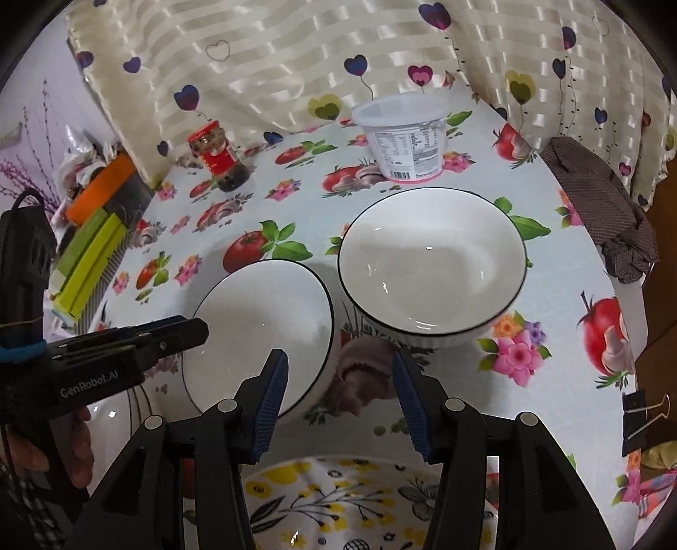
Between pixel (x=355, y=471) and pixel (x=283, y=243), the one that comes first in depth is pixel (x=355, y=471).
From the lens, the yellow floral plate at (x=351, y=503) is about 4.7 inches away.
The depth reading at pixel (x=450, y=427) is 2.7 inches.
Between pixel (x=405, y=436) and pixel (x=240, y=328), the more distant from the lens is pixel (x=240, y=328).
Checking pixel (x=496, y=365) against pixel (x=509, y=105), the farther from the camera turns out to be pixel (x=509, y=105).
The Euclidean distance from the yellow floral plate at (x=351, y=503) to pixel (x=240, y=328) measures 5.9 inches.
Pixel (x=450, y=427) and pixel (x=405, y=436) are 3.7 inches apart.
